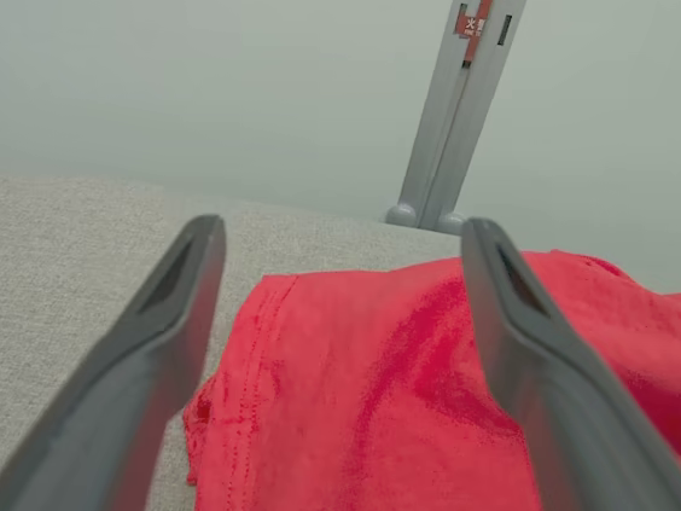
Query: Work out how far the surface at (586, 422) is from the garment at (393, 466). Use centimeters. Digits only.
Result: 15.2
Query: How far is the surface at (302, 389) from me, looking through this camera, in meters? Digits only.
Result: 0.229
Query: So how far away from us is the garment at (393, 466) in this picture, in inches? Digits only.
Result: 8.4
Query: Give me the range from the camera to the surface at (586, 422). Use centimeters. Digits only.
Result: 7.0
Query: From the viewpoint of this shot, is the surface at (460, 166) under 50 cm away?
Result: no
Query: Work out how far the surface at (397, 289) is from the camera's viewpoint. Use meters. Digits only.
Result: 0.265
